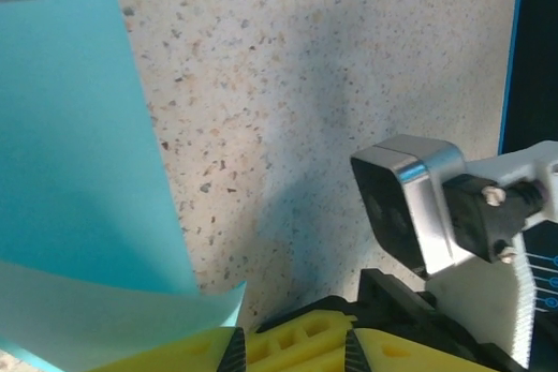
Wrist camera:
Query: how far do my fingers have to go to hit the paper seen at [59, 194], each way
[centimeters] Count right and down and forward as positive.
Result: [-5.5, -2.9, 1.7]
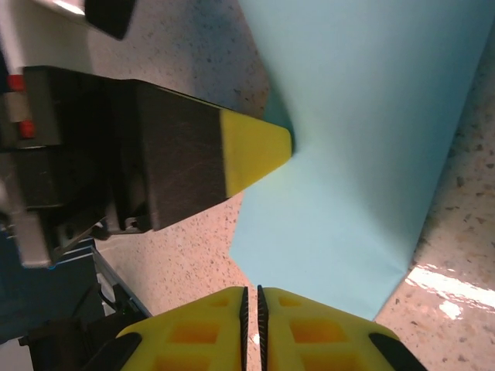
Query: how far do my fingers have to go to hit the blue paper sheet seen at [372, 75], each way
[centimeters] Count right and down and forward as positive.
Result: [4.2, -6.1, 4.6]
